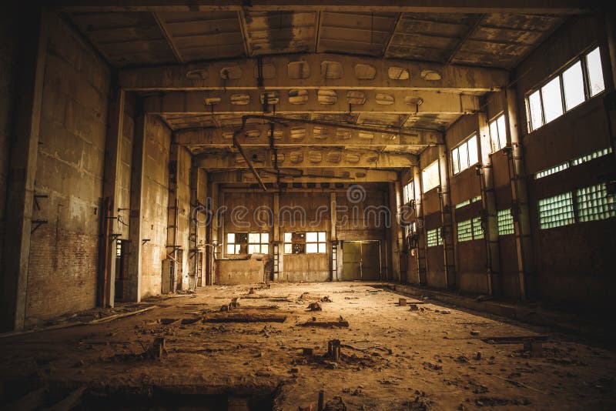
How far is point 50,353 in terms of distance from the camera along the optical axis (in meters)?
5.21

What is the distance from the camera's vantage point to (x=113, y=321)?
8.24 meters

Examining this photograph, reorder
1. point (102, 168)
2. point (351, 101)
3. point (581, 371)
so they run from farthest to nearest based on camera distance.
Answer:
1. point (351, 101)
2. point (102, 168)
3. point (581, 371)

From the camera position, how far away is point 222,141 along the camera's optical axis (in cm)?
1582

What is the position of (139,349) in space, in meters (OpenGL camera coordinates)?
(-2.54, -2.17, -5.47)

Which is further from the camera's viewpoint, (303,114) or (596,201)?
(303,114)

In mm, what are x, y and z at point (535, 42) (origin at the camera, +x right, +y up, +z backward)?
(6168, 4414, -9836)

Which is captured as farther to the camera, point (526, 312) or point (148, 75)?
point (148, 75)

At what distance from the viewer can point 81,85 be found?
930cm

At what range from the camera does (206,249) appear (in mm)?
20797

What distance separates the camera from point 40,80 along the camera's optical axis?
24.6 ft

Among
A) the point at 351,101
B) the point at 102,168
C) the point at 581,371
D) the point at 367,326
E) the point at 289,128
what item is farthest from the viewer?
the point at 289,128

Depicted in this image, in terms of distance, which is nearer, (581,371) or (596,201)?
(581,371)

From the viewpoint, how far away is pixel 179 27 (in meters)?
9.48

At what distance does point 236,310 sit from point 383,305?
4366 millimetres

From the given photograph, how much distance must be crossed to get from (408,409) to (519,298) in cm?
878

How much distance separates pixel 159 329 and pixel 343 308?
4.96m

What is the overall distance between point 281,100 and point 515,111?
7408 mm

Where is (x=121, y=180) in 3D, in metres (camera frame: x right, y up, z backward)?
(-5.90, 0.79, -11.47)

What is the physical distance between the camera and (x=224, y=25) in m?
9.62

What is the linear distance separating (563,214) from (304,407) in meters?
8.71

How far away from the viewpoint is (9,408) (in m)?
3.30

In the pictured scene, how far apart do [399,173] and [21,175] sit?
18434 mm
